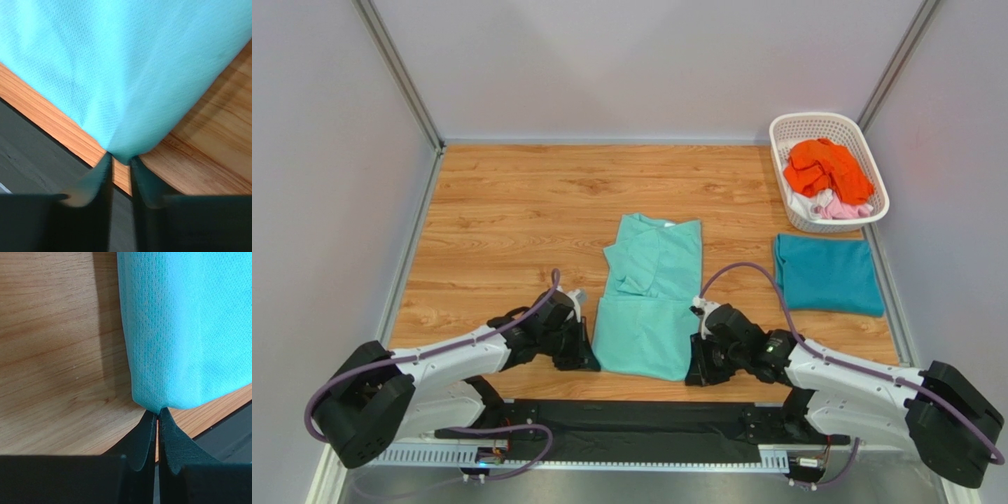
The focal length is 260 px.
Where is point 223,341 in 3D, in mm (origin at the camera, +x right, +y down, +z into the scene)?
(56, -21, 140)

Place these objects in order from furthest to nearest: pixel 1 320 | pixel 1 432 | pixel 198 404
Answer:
pixel 198 404, pixel 1 432, pixel 1 320

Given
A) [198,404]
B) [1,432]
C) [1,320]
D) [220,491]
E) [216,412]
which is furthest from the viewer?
[216,412]

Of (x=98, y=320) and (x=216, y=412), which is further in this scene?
(x=216, y=412)

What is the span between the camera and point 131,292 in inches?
4.01

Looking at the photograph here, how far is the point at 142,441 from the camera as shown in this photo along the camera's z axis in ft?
0.292

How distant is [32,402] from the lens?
0.113 meters

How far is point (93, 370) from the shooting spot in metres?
0.119

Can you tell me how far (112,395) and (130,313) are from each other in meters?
0.045

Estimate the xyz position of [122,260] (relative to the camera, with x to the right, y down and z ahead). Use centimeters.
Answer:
(-0.1, -4.5, 9.8)

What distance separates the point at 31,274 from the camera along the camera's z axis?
0.286 feet

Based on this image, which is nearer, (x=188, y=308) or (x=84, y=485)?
(x=84, y=485)

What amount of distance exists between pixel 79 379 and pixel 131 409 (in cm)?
4.1

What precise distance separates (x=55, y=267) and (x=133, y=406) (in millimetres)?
82

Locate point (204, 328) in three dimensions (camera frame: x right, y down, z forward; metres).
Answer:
(0.041, -0.026, 0.129)

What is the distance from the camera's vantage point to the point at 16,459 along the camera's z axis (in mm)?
35

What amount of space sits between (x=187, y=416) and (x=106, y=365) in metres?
0.087

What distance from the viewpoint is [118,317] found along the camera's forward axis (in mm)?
111

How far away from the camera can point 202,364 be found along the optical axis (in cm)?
13.8

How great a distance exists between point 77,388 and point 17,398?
0.081 ft

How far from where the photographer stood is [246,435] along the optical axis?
0.252 meters

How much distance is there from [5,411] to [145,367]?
0.201ft

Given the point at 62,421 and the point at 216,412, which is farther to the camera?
the point at 216,412
